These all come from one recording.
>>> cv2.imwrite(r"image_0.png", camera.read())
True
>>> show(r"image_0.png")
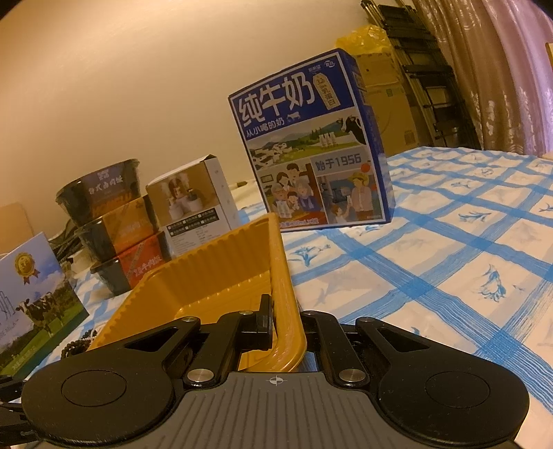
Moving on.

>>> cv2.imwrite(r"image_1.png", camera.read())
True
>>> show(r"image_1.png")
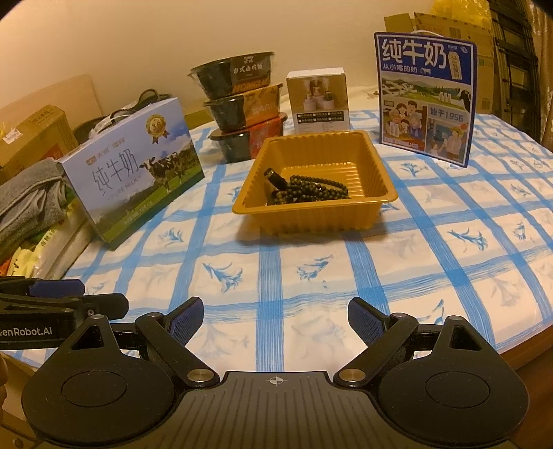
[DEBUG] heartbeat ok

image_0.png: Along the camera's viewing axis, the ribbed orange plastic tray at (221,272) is 0.319 m out.
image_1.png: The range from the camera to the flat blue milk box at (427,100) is 0.409 m.
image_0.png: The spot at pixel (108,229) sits 0.419 m from the camera.
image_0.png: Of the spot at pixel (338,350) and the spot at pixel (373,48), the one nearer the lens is the spot at pixel (338,350).
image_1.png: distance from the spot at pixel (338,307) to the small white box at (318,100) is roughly 0.450 m
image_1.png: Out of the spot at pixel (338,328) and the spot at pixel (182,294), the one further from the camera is the spot at pixel (182,294).
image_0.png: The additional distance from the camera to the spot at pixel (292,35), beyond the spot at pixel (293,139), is 0.677 m.
